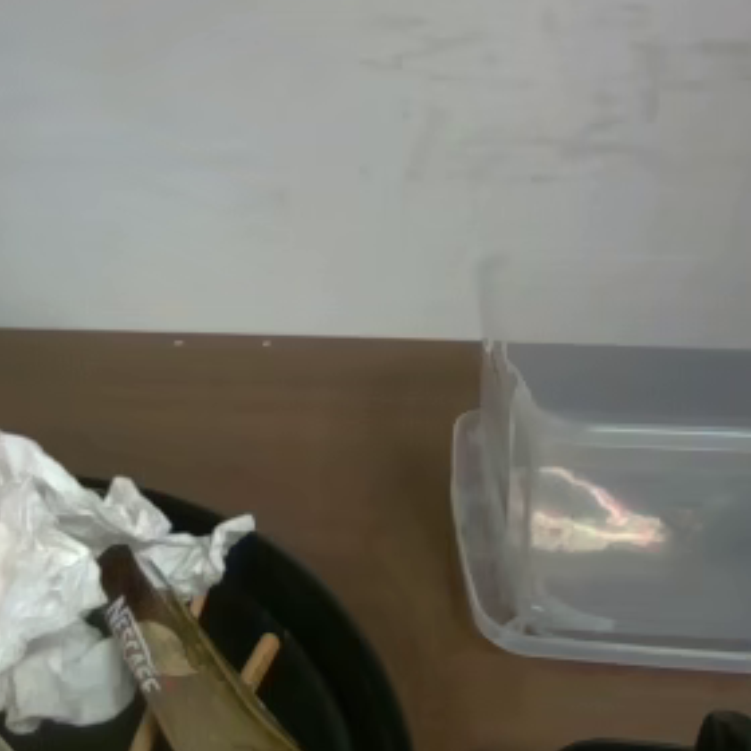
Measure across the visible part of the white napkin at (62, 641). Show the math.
Real size ≈ 11.3 cm
Opposite edges: (32, 730), (119, 479)
Size in the image = √((119 − 32)² + (730 − 479)²) = 266 px
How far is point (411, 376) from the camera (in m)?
0.57
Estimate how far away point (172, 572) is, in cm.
34.7
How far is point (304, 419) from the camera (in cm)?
52.2
